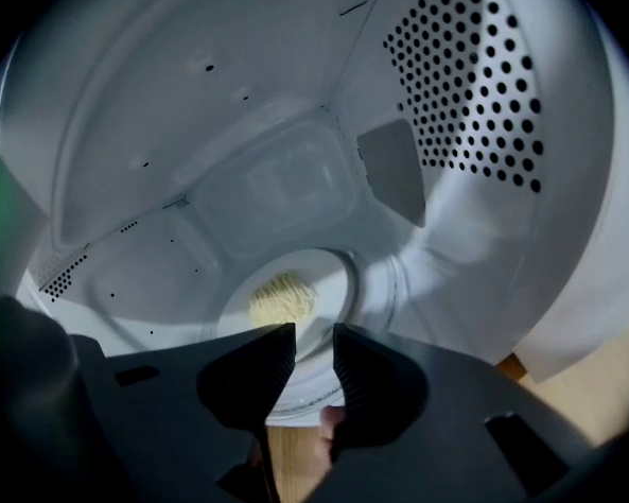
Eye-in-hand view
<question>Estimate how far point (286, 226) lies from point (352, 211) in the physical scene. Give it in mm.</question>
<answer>109 mm</answer>
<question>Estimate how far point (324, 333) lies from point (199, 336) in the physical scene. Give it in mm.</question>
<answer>176 mm</answer>
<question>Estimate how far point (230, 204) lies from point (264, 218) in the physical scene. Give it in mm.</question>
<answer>63 mm</answer>
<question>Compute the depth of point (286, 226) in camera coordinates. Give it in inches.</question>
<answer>10.3 in</answer>
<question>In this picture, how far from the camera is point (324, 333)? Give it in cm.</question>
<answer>12.7 cm</answer>
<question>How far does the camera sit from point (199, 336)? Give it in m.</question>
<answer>0.175 m</answer>
